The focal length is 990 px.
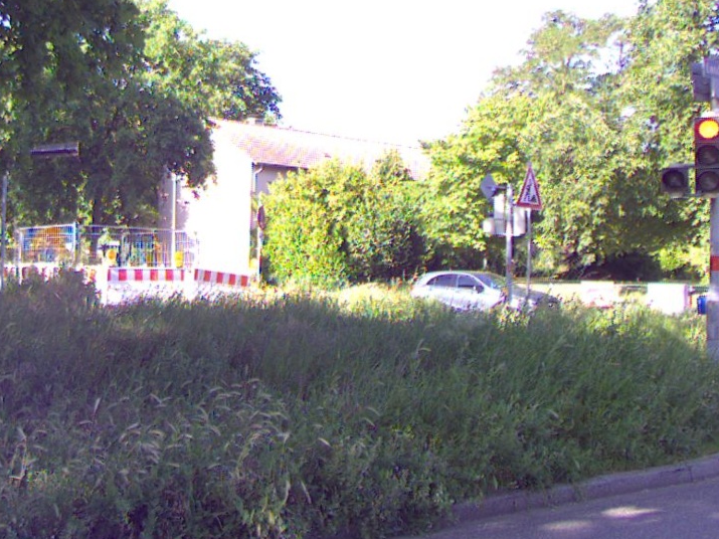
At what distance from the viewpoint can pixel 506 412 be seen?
7429 millimetres

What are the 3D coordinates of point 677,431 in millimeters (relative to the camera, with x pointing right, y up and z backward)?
(2407, -1218, -8551)

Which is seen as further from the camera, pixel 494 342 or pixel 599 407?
pixel 494 342

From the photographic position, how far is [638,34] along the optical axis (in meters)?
39.3

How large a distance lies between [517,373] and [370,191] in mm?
44055

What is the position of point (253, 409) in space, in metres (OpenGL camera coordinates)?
(-0.75, -0.95, -7.00)

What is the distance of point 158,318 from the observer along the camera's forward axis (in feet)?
29.3

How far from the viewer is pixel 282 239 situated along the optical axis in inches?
1907

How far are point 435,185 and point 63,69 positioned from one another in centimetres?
3755

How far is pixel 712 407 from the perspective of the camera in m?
9.48

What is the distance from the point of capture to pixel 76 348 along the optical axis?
8.17 meters

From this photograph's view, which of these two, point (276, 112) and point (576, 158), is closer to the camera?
point (576, 158)

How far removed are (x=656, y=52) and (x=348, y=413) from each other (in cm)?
2869

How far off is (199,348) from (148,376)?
0.97 meters

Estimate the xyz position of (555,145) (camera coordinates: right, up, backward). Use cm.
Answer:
(623, 397, -3497)

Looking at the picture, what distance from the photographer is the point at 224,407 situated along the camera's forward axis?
6827mm

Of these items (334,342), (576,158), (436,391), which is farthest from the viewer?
(576,158)

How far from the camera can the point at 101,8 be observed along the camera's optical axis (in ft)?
19.8

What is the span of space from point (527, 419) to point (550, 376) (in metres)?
0.95

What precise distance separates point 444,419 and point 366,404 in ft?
1.66

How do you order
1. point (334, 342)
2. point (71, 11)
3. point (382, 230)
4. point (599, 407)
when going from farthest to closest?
point (382, 230)
point (334, 342)
point (599, 407)
point (71, 11)

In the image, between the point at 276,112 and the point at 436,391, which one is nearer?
the point at 436,391

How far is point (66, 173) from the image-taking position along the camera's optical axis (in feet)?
105
